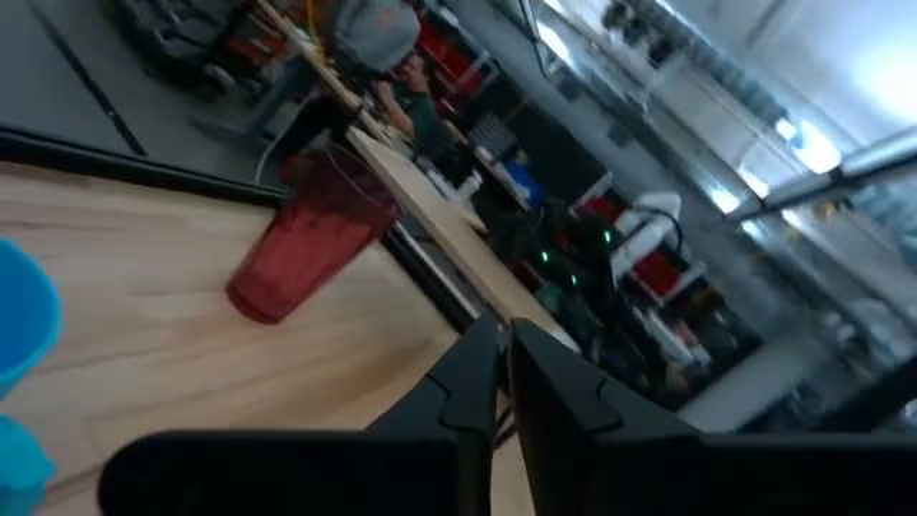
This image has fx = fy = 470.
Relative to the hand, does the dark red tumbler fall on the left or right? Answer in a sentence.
To grasp the dark red tumbler, the jaws have to slide left.
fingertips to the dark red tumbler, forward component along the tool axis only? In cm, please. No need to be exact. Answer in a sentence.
Looking down the gripper's axis, the fingertips are behind the dark red tumbler by 28 centimetres.
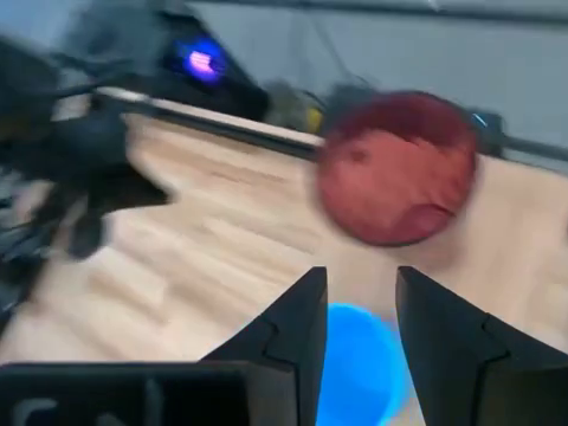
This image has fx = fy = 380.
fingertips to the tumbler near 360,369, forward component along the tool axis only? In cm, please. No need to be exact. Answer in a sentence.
Looking down the gripper's axis, the fingertips are behind the tumbler near 360,369 by 10 centimetres.
